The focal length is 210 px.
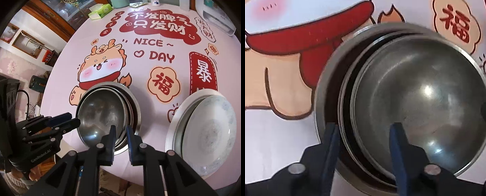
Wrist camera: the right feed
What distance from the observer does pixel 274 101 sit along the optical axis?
0.645ft

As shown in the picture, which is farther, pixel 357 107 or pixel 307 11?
pixel 307 11

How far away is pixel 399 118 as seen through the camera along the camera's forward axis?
0.520 feet

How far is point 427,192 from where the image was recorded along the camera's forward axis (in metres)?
0.073

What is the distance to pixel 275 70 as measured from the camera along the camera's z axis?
0.200 meters

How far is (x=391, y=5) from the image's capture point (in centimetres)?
23.5

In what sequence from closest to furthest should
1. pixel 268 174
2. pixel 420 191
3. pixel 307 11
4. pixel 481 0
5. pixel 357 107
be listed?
pixel 420 191 → pixel 357 107 → pixel 268 174 → pixel 307 11 → pixel 481 0

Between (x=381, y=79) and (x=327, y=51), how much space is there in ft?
0.284

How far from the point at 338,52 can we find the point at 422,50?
0.214 ft

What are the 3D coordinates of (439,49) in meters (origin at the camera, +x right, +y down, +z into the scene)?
(0.058, -0.037, 0.156)

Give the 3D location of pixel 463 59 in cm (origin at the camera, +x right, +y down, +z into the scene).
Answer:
(8.0, -2.9, 15.6)

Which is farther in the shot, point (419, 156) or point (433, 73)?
point (433, 73)

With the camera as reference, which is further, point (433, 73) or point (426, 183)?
point (433, 73)

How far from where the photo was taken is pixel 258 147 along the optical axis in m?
0.188

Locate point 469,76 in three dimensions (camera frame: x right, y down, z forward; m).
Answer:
(0.085, -0.016, 0.157)

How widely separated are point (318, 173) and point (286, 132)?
5.02 inches

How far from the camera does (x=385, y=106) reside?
0.509 ft

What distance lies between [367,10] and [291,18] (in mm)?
86

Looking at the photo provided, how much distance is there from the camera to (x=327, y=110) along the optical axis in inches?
6.00

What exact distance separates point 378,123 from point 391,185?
0.164ft

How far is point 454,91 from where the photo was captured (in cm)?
16.1

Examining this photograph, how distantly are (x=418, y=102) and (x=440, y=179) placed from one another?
0.305ft

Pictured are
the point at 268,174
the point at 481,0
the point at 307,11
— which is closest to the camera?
the point at 268,174
